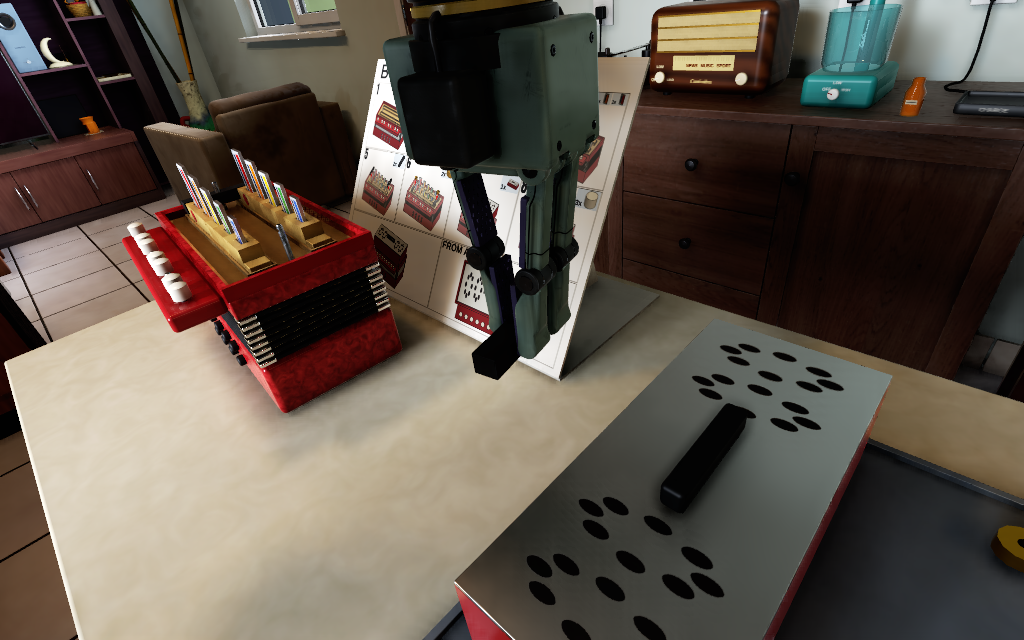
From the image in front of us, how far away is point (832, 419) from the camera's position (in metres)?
0.309

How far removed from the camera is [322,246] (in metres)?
0.490

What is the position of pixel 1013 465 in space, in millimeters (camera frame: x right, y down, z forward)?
(365, 106, 368)

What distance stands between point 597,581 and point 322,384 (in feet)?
1.199

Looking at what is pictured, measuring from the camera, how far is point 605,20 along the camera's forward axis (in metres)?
1.818

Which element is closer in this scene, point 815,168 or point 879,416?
point 879,416

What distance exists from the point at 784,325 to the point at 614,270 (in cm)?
56.7

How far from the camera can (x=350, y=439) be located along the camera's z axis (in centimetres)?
46.6

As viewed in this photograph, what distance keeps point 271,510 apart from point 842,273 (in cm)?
136.1

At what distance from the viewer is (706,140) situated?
1.337m

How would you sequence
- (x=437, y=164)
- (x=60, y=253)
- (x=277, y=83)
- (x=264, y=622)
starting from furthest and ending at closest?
(x=277, y=83) → (x=60, y=253) → (x=264, y=622) → (x=437, y=164)

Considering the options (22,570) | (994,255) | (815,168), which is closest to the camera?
(994,255)

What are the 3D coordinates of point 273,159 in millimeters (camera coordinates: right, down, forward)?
(-1433, -964, 3039)

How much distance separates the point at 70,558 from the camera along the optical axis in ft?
1.287

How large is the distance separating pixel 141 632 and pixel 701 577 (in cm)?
36.2

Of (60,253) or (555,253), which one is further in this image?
(60,253)

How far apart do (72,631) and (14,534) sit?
1.548 feet

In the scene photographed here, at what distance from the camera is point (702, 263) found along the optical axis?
151.9 centimetres

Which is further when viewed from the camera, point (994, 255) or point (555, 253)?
point (994, 255)

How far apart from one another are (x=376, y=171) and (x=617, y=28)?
1.506m

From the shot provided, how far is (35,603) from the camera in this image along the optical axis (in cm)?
123.3

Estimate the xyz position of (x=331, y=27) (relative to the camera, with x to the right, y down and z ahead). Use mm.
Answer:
(-1125, -1823, 3151)

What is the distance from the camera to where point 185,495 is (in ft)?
1.418
